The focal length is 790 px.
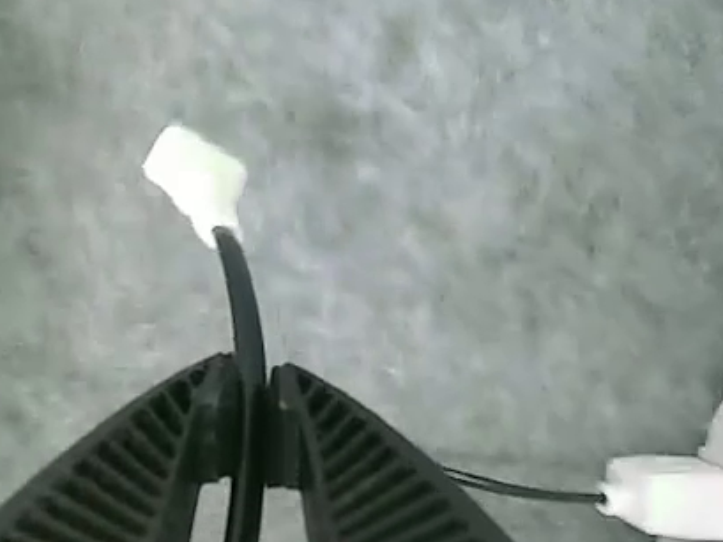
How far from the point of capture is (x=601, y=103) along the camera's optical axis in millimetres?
261

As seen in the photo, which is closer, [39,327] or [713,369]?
[39,327]

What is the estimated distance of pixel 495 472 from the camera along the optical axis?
28.1 centimetres

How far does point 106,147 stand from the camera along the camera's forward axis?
246 millimetres

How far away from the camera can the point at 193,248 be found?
0.25m

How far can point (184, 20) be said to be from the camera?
0.796ft

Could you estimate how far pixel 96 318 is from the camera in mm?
255

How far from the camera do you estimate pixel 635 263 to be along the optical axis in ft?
0.89

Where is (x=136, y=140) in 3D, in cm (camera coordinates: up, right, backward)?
(4.1, -7.1, -24.7)

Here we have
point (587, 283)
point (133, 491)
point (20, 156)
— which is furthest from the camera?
point (587, 283)

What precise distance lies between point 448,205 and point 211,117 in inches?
3.20

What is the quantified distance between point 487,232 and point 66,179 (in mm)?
136

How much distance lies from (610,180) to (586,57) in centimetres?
4.1

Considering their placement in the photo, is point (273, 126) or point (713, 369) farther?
point (713, 369)

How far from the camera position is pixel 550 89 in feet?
0.85

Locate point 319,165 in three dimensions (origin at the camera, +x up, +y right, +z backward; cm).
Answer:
(3.4, -1.4, -25.4)

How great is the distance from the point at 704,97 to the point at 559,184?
54 mm
